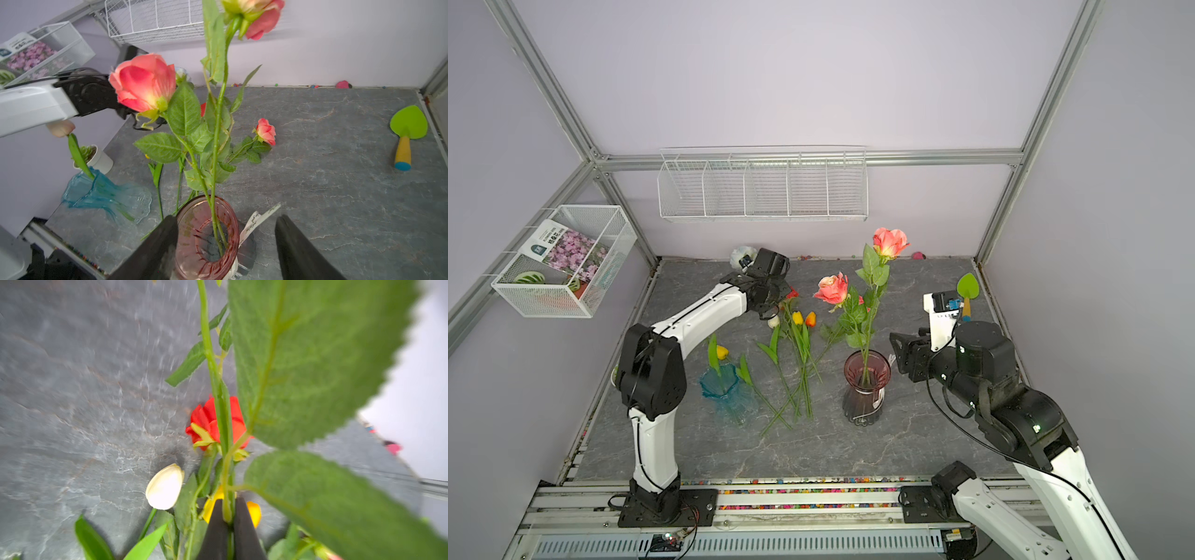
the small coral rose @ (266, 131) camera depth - 48.2 cm.
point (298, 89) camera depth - 61.6 cm.
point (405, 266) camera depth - 29.2 cm.
